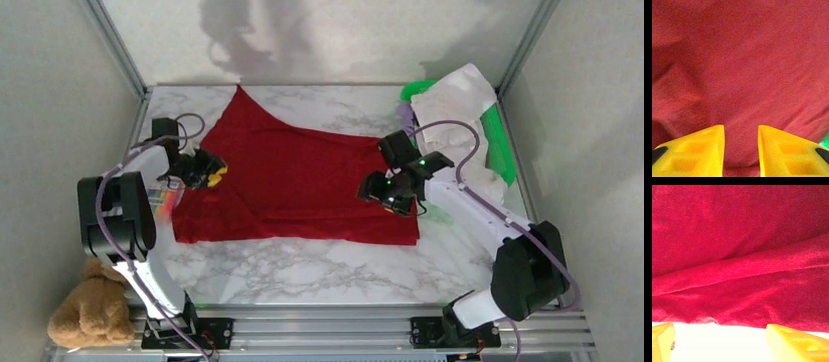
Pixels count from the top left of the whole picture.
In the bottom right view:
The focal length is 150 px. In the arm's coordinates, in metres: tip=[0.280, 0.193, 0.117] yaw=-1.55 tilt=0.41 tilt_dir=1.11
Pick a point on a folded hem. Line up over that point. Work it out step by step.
Folded hem: pixel (719, 273)
Where the gripper would land: (749, 285)
Gap right in the image ≈ -0.036 m
Gap up in the image ≈ 0.015 m
Image right, in the arm's axes = (cos(yaw), sin(yaw)) = (cos(-1.55), sin(-1.55)) = (0.021, -1.000)
Image up, in the arm's axes = (-sin(yaw), cos(yaw)) = (1.000, 0.021)
Move = gap right × image right + gap up × image up = -0.036 × (0.021, -1.000) + 0.015 × (1.000, 0.021) = (0.014, 0.036) m
New position = tip + move = (0.280, 0.193) + (0.014, 0.036) = (0.294, 0.229) m
Distance to move = √(0.014² + 0.036²) = 0.039 m
Lined up before the move (within 0.02 m)? 0.039 ≥ 0.02, so no
